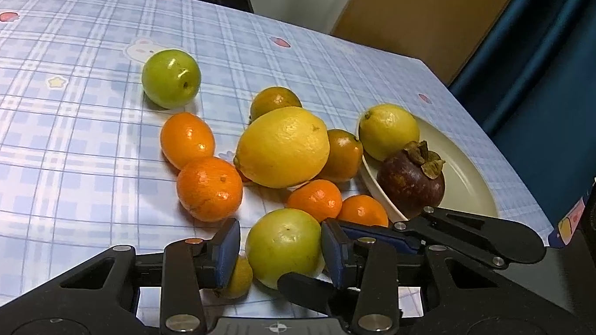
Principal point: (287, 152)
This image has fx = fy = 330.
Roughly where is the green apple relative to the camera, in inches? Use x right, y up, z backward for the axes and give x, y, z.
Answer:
-3.1, 2.1, -9.0
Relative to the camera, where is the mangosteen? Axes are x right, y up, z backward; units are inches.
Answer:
4.1, -1.0, -9.5
